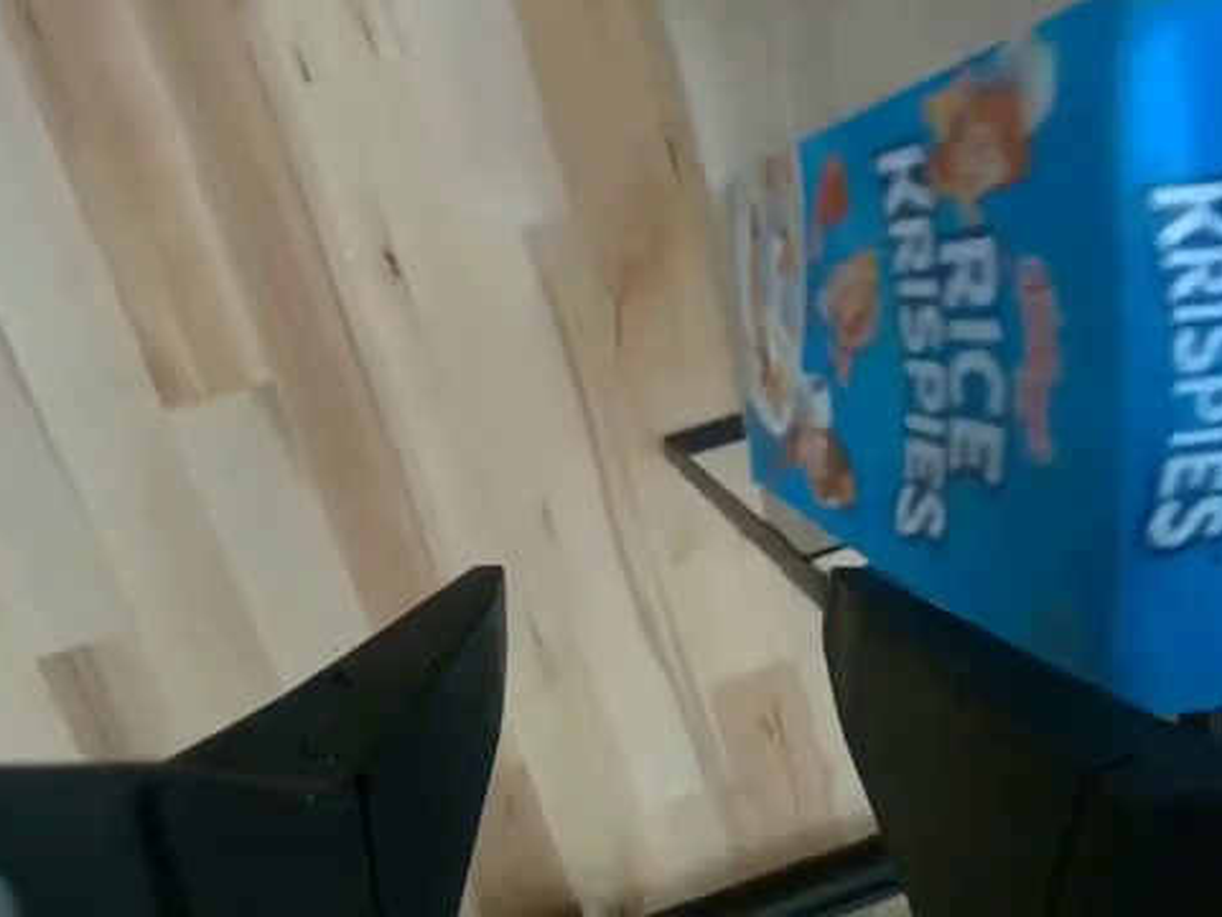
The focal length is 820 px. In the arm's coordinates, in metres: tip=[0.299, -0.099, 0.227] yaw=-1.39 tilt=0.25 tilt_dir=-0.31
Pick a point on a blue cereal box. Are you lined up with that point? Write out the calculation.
Blue cereal box: at (1067, 296)
Spot straight below the gripper: (547, 429)
Gap right in the image ≈ 0.033 m
Gap up in the image ≈ 0.039 m
Image right, in the arm's axes = (cos(yaw), sin(yaw)) = (cos(-1.39), sin(-1.39)) = (0.180, -0.984)
Image up, in the arm's axes = (-sin(yaw), cos(yaw)) = (0.984, 0.180)
Move = gap right × image right + gap up × image up = 0.033 × (0.180, -0.984) + 0.039 × (0.984, 0.180) = (0.044, -0.025) m
Goal = tip + move = (0.299, -0.099) + (0.044, -0.025) = (0.343, -0.124) m
Length of the move = √(0.044² + (-0.025)²) = 0.051 m
Lined up (within 0.02 m)? 0.051 ≥ 0.02, so no
